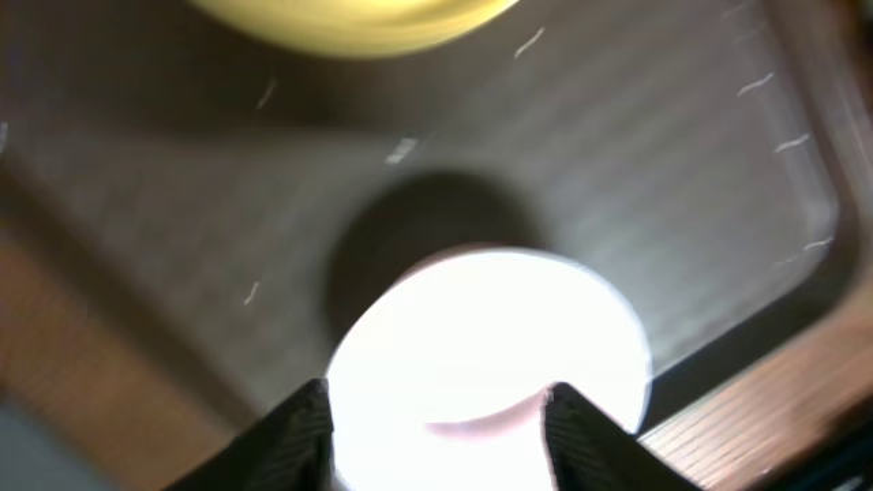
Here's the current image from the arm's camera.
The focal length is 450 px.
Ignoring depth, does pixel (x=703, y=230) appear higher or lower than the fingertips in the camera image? Higher
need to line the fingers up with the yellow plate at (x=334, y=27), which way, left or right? Left
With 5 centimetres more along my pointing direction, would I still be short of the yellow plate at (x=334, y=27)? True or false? True
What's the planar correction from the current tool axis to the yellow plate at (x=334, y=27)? Left by 3.7 centimetres, then up by 7.3 centimetres
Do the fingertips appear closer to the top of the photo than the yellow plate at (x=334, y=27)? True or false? False
